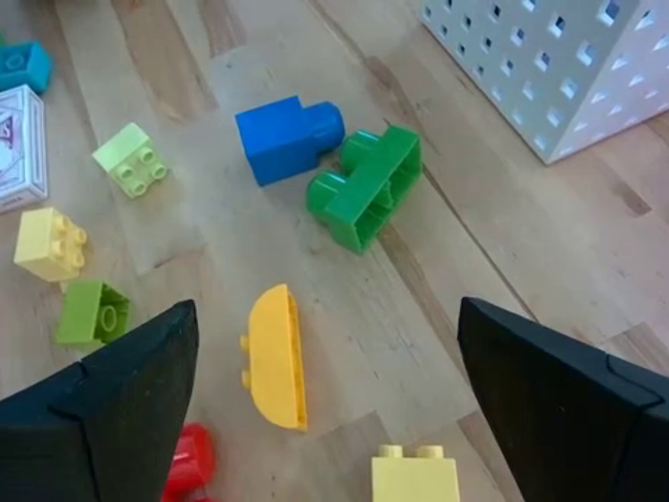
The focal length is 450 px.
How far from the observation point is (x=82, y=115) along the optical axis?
1.026ft

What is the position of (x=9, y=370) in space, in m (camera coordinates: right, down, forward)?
(-0.181, 0.066, 0.237)

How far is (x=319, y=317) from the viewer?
0.237 metres

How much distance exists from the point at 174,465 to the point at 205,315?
78 millimetres

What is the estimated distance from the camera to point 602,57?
0.636ft

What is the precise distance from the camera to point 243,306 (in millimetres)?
243

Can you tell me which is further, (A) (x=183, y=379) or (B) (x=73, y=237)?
(B) (x=73, y=237)

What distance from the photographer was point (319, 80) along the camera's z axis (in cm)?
30.5

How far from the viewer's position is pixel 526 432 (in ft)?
0.278

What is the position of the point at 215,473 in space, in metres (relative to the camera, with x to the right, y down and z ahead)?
(-0.056, 0.104, 0.209)

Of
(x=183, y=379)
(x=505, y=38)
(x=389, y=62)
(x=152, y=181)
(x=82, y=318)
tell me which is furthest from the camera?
(x=389, y=62)

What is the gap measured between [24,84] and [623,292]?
15.83 inches

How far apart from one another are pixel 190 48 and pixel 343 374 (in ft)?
0.863

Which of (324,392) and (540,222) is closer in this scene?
(324,392)

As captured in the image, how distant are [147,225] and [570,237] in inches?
9.36

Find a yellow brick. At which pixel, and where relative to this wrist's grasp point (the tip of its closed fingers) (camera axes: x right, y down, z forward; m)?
[273, 356], offset (-0.028, 0.028, 0.089)

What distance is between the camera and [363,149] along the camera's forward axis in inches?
9.66

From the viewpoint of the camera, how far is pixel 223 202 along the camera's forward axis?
0.889ft
